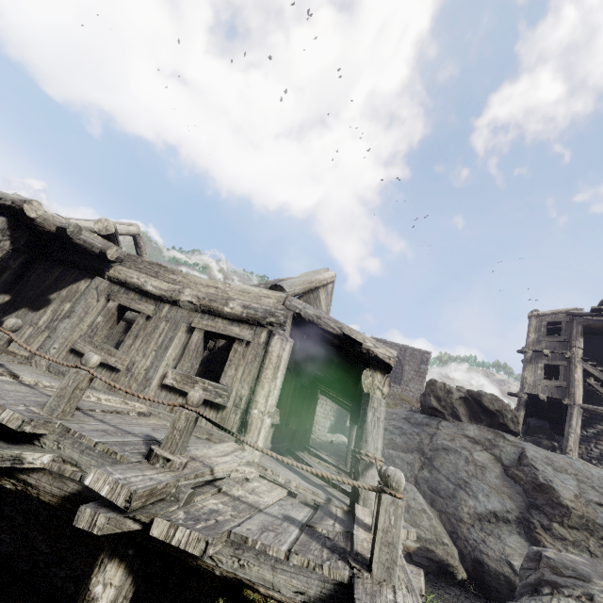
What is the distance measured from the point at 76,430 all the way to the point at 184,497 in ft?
4.75

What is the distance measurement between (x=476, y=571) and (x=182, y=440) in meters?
12.0

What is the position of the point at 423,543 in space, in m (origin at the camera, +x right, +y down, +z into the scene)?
(4.10, 8.13, 10.14)

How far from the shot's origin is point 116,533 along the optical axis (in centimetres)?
278

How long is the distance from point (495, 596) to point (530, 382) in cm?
1207

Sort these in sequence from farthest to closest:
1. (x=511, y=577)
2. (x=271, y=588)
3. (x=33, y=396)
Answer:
(x=511, y=577) → (x=33, y=396) → (x=271, y=588)

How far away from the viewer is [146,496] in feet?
7.97

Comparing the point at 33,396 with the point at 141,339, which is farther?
the point at 141,339

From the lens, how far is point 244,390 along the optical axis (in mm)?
5516

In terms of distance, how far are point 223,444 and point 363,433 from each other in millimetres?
2254

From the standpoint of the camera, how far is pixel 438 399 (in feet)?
52.1

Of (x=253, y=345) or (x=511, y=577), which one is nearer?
(x=253, y=345)

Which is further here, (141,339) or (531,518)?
(531,518)

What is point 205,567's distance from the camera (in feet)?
8.20

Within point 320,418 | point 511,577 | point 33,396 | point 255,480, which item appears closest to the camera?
point 33,396

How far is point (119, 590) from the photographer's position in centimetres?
265

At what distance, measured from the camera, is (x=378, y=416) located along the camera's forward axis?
5070mm

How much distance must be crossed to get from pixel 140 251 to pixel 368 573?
14.9 m

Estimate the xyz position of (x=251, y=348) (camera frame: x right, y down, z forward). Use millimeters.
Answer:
(-984, 910, 5883)

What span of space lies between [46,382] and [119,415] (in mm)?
1149

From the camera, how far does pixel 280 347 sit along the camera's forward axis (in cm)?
569

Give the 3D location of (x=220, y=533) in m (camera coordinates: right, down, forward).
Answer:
(-0.65, 1.86, 2.42)

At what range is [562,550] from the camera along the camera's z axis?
30.5 ft
